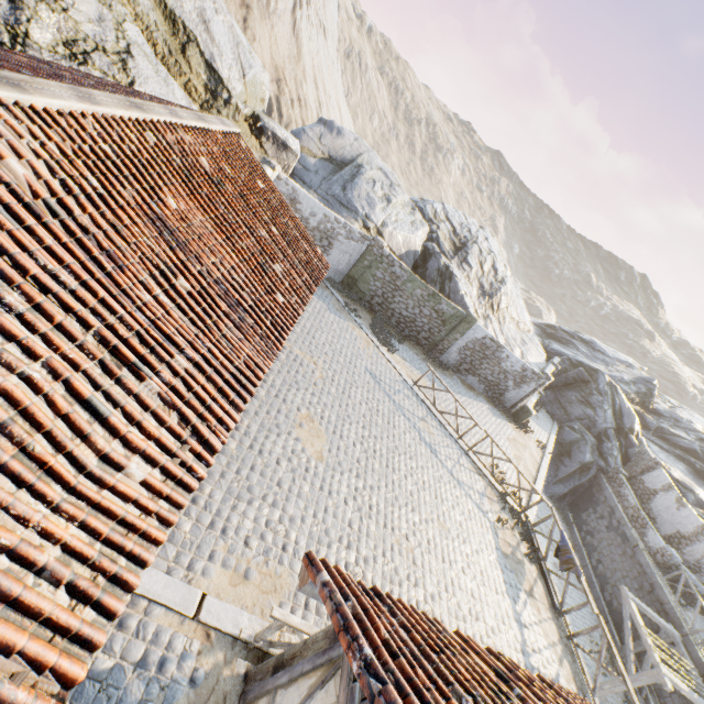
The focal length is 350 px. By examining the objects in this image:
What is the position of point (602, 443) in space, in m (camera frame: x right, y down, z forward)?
(17.93, 6.58, 25.22)

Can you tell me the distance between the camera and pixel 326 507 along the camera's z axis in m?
8.30

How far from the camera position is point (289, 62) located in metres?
33.1

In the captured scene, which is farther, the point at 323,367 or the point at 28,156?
the point at 323,367

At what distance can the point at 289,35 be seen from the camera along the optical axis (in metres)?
33.1

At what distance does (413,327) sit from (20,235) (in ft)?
57.1

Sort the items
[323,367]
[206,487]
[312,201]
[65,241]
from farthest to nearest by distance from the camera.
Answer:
[312,201], [323,367], [206,487], [65,241]

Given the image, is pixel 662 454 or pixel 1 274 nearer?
pixel 1 274

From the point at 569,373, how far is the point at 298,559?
92.0 ft

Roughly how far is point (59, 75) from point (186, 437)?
700cm

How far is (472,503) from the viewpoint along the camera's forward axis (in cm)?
1221

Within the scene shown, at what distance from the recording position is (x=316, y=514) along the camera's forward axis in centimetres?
801

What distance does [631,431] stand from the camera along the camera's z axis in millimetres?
26406

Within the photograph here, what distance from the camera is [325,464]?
30.3 feet

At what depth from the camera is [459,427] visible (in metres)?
15.8

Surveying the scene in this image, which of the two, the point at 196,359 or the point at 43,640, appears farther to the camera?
the point at 196,359

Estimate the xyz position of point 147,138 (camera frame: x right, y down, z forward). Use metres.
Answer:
(-3.25, -3.40, 5.60)

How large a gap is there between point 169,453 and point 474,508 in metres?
11.3

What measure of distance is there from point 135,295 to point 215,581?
485 cm

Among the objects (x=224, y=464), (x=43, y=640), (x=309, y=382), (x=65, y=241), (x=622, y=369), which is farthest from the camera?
(x=622, y=369)

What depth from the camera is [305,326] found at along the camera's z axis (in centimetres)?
1366

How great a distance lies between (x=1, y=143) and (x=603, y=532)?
29.2 meters

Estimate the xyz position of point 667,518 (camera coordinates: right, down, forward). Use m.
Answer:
(18.33, 9.69, 20.47)
